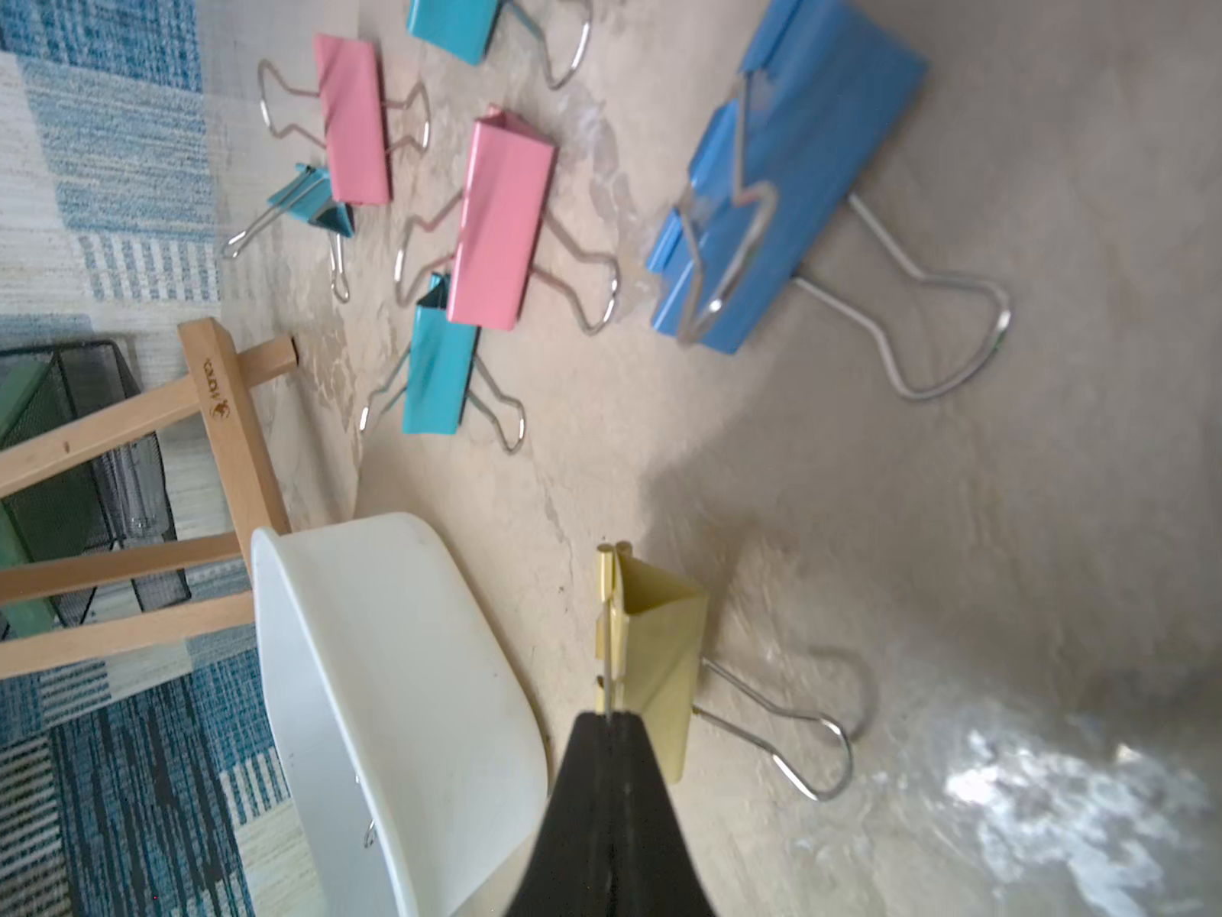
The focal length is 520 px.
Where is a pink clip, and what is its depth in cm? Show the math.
Position in the image: (512, 157)
Edge pixels: (462, 213), (538, 226)
Size in the image = √((538 − 462)² + (226 − 213)²) = 77 px
Actual size ≈ 2.0 cm
Distance from the camera = focal length × actual size ÷ size in the image = 520 × 2.0 ÷ 77 = 13.5 cm
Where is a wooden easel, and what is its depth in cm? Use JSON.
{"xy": [222, 377], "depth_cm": 31.4}
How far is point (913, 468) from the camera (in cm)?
9.0
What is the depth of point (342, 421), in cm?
31.6
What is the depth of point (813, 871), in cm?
12.3
